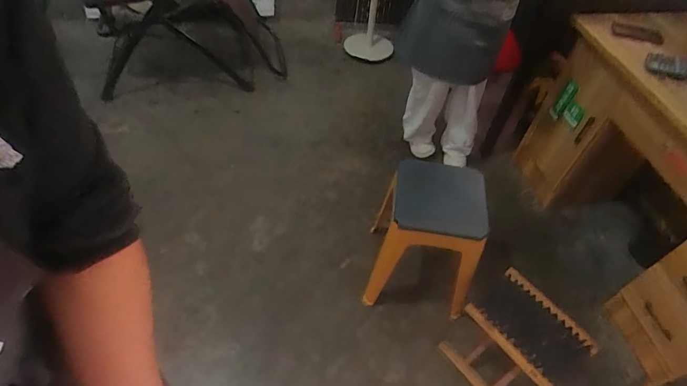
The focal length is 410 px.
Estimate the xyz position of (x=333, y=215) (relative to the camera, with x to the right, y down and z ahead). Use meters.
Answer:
(-0.044, 0.104, 1.877)

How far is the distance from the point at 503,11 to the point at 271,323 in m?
1.359

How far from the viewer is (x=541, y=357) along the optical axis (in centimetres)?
141.1

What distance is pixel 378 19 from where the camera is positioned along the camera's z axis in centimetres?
272.5

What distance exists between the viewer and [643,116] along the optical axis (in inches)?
59.27

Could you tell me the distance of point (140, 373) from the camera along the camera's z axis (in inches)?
17.05

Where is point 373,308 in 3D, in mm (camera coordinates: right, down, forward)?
(116, 444, 1578)

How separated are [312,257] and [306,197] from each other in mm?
308

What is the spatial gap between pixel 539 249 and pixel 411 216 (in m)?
0.664

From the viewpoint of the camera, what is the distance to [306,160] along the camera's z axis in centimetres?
209.6

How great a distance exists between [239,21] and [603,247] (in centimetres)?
213.5

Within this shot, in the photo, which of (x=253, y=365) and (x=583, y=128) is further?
(x=583, y=128)

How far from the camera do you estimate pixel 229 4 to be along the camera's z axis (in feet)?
7.483

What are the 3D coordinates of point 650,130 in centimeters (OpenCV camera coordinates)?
(113.4, -23.0, 152.4)

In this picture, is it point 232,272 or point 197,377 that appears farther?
point 232,272

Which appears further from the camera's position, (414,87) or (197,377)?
(414,87)

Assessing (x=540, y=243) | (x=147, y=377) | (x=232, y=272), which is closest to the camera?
(x=147, y=377)

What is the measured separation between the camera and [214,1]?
88.48 inches

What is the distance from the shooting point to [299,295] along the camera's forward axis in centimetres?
165.5

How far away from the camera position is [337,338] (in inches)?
60.13

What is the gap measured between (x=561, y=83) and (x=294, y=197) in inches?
49.19

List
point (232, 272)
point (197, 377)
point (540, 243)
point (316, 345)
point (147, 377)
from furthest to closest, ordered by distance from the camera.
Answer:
point (540, 243) > point (232, 272) > point (316, 345) > point (197, 377) > point (147, 377)

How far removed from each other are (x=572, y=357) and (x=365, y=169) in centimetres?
111.9
